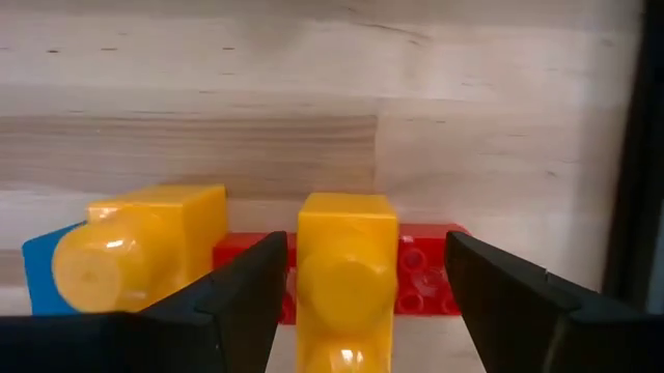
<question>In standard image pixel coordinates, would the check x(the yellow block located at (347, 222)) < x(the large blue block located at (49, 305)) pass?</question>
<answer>No</answer>
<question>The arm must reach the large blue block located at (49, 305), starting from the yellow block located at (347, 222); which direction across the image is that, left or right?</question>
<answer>Left</answer>
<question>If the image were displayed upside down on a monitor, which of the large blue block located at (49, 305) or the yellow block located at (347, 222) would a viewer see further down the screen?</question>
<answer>The yellow block</answer>
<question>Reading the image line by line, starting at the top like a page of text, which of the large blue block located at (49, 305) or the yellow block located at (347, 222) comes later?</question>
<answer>The large blue block</answer>
